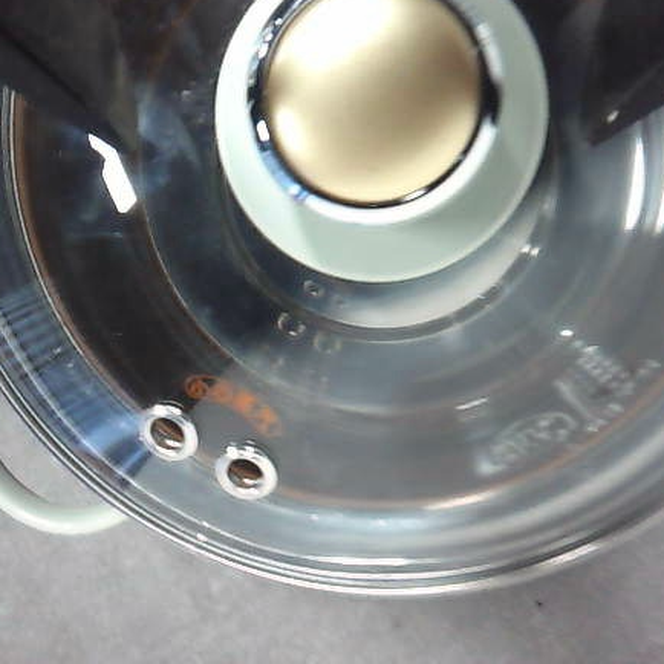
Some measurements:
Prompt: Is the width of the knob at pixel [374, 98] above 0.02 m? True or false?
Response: True

